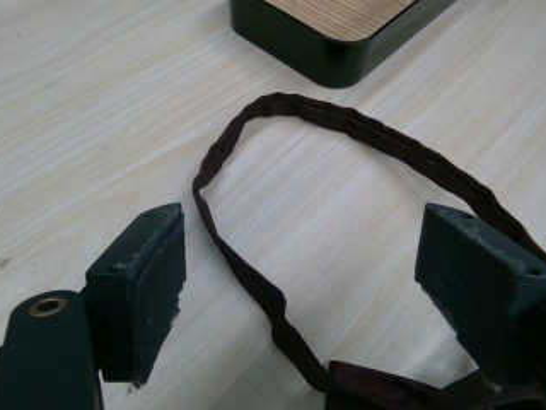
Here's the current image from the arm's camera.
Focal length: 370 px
How far does the camera sit from the spot at (180, 103)? Use centimetres. Use a full sentence. Answer: Looking through the camera, the spot at (180, 103) is about 19.8 centimetres away.
How far are the spot at (391, 93) and the spot at (277, 289) from each other? Use centimetres. Use a full sentence. Answer: The actual distance between the spot at (391, 93) and the spot at (277, 289) is close to 13.2 centimetres.
Need depth of the spot at (289, 190) from the camera. Use centimetres. Use a full sentence. Answer: Relative to the camera, the spot at (289, 190) sits at a depth of 17.3 centimetres.
The spot at (139, 135) is how far from the camera? Use centimetres. Use a full sentence. Answer: The distance between the lens and the spot at (139, 135) is 18.5 centimetres.
Are the camera and the spot at (502, 197) separated by more than 8.6 centimetres? Answer yes or no. Answer: Yes.
Report the point-to-point distance between the spot at (139, 135) and the spot at (502, 197). Use centimetres. Use a full sentence. Answer: In the real scene, the spot at (139, 135) and the spot at (502, 197) are separated by 18.0 centimetres, point to point.
Find the depth of the spot at (60, 123). Use centimetres. Use a full sentence. Answer: From where the picture was taken, the spot at (60, 123) is about 18.8 centimetres away.
